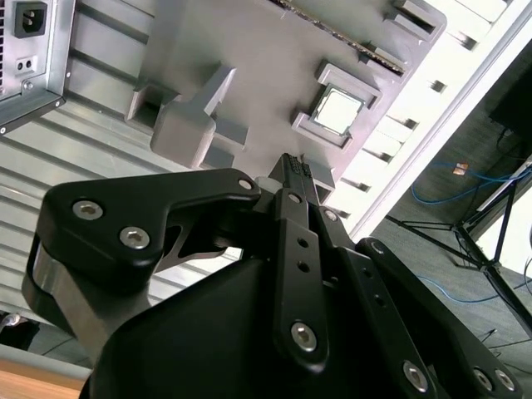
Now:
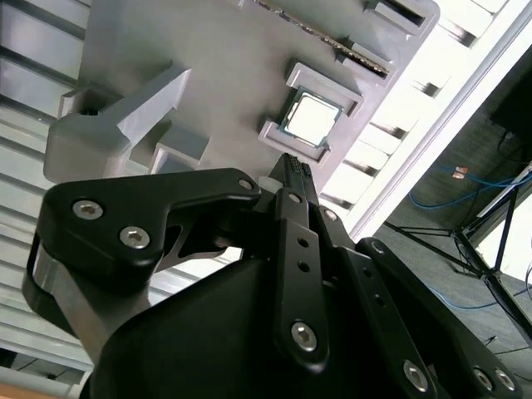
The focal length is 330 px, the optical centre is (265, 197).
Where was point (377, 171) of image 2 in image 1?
[391, 158]
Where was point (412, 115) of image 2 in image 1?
[422, 108]
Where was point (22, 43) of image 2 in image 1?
[91, 46]
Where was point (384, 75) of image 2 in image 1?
[401, 73]
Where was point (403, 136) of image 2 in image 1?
[414, 127]
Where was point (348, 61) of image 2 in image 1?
[371, 62]
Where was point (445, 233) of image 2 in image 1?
[446, 227]
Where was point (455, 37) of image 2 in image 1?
[459, 42]
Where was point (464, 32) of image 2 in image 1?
[467, 38]
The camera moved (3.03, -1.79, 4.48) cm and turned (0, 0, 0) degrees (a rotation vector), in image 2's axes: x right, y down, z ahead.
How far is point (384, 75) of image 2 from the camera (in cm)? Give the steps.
Match in image 1: (401, 73)
Lens distortion: small
With the camera's turn undone = (401, 73) rotated by (0, 0, 0) degrees = (401, 73)
Shift in x = 401 − 384 = 17 px
Pixels from centre = 401 − 265 = 136 px
Depth = (focal length × move right − pixels from centre × move ahead) / shift = (330 × 3.03 − 136 × 4.48) / 17 = (999.9 − 609.28) / 17 = 390.62 / 17 = 23.0 cm
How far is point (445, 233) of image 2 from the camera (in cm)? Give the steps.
Match in image 1: (446, 227)
Lens distortion: small
With the camera's turn undone = (446, 227) rotated by (0, 0, 0) degrees = (446, 227)
Shift in y = 227 − 233 = -6 px, too small to triangulate
Depth ≈ 124.7 cm
